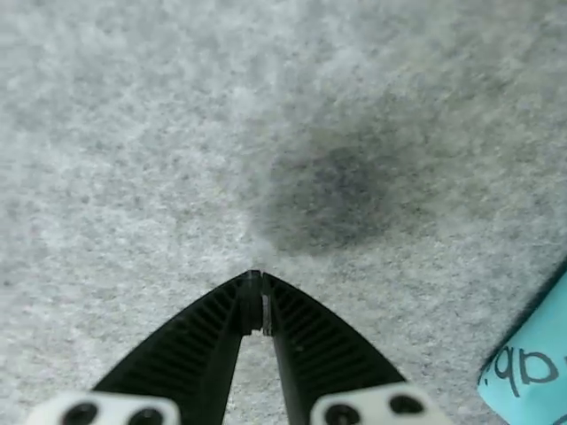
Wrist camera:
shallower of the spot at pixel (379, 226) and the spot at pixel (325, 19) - the spot at pixel (325, 19)
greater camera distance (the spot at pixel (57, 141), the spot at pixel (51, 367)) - the spot at pixel (51, 367)
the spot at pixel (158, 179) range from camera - 11.8 centimeters
